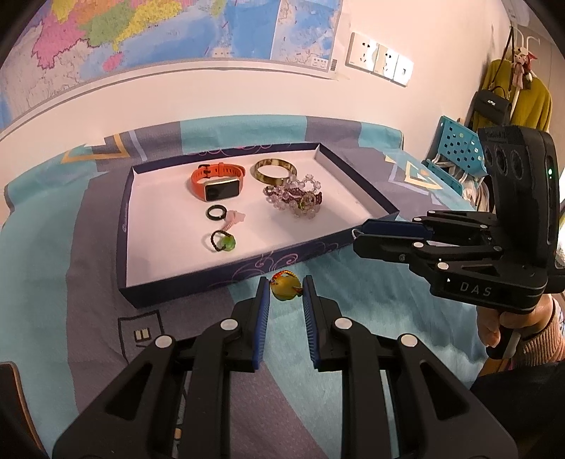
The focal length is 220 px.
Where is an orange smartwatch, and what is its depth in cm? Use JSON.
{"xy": [215, 183], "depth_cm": 23.1}
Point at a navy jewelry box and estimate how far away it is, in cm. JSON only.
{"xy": [230, 274], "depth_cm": 16.5}
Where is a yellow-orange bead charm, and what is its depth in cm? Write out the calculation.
Position in the image: (284, 286)
Edges: (280, 271), (291, 299)
Apparent size = √((291 - 280)² + (299 - 271)²) = 30 px
Actual size ≈ 1.8 cm
Distance from the camera = focal length × actual size / apparent size = 220 × 1.8 / 30 = 13.2 cm
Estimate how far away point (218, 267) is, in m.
0.152
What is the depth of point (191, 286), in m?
0.154
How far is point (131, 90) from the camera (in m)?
0.235
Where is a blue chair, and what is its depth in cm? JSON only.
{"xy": [456, 148], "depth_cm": 63.8}
